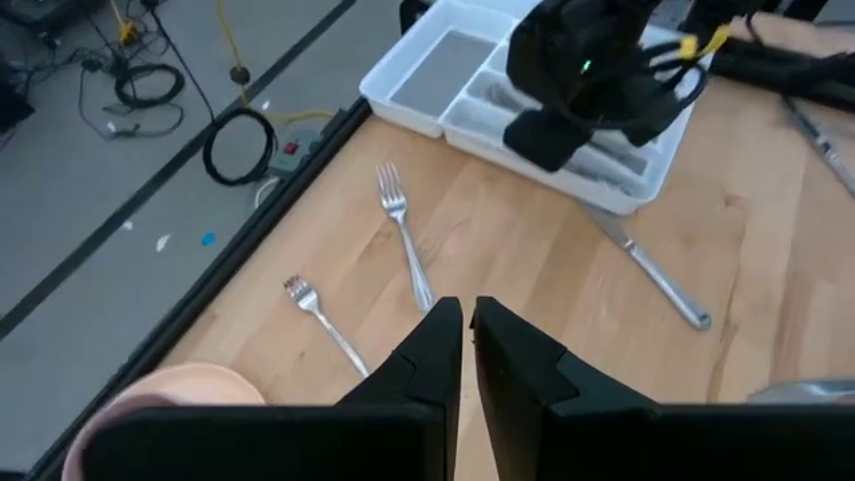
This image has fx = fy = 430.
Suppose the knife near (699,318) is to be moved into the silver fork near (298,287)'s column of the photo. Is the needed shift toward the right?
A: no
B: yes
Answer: A
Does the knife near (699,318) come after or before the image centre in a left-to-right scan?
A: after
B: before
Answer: A
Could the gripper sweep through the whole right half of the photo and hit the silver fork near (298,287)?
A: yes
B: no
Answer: B
